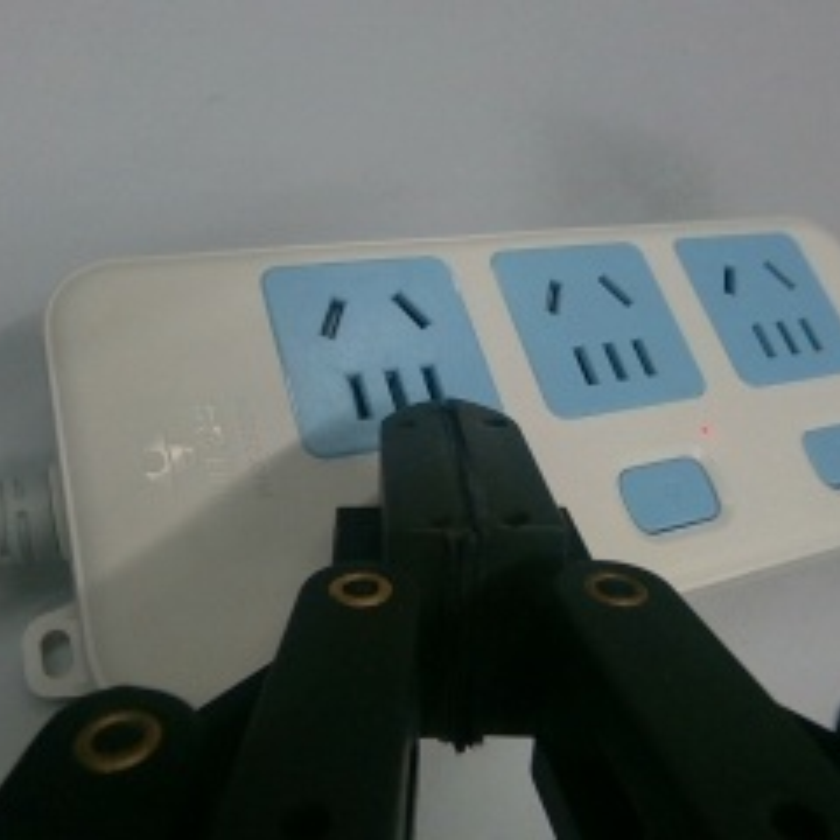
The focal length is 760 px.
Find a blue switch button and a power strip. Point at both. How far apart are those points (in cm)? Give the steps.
Blue switch button: pixel (666, 491), depth: about 12.6 cm
Power strip: pixel (684, 348), depth: about 14.0 cm
Difference in the image plane: about 2.7 cm
Depth difference = 14.0 - 12.6 = 1.4 cm
Total distance = sqrt(difference in the image plane^2 + depth difference^2) = sqrt(2.7^2 + 1.4^2) = 3.0 cm
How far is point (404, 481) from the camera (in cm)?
8.5
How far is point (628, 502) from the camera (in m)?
0.123
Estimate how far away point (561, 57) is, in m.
0.222
